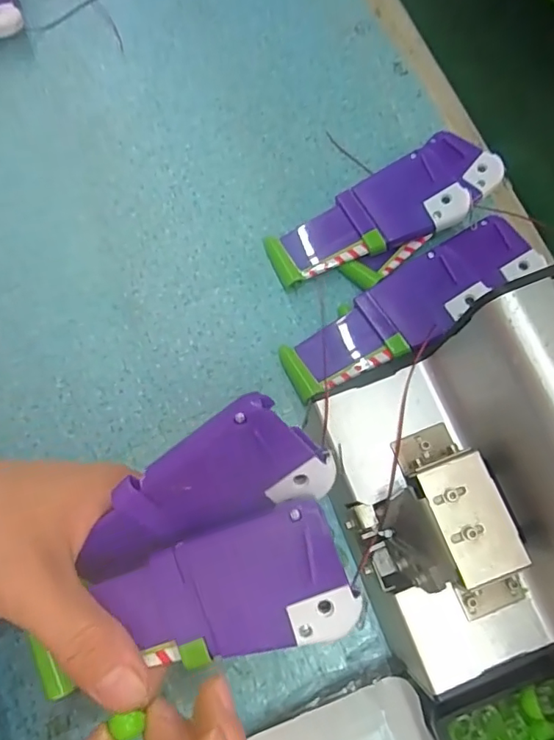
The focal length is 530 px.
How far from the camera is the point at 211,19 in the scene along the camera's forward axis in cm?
39.5

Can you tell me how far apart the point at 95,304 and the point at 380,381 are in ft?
0.615

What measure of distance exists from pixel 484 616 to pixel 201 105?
35.6cm

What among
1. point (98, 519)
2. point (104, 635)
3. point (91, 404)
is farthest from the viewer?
point (91, 404)

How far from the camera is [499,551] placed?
0.622ft

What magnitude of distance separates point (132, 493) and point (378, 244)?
20.7 cm

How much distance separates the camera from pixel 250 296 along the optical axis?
12.88 inches

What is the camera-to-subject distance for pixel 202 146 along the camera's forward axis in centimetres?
36.5

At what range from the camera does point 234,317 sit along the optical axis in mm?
324

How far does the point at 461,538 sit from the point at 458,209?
20.6 centimetres

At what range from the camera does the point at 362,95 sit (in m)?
0.378

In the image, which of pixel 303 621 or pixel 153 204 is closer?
pixel 303 621

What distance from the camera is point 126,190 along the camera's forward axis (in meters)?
0.362

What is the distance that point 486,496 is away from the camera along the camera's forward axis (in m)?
0.195

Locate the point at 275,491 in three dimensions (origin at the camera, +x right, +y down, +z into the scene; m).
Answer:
(-0.001, 0.046, 0.199)

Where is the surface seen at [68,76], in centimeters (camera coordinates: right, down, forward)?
(-15.0, -21.1, 38.3)

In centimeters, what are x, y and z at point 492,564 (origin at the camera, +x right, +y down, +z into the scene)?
(7.6, 6.9, 18.8)

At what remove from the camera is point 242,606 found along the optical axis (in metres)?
0.195

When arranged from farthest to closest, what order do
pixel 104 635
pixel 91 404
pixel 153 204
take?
pixel 153 204 > pixel 91 404 > pixel 104 635

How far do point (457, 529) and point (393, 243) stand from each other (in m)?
0.186

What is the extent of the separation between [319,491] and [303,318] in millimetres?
145

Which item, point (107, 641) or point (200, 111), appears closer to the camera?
point (107, 641)

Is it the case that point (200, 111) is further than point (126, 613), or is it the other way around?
point (200, 111)
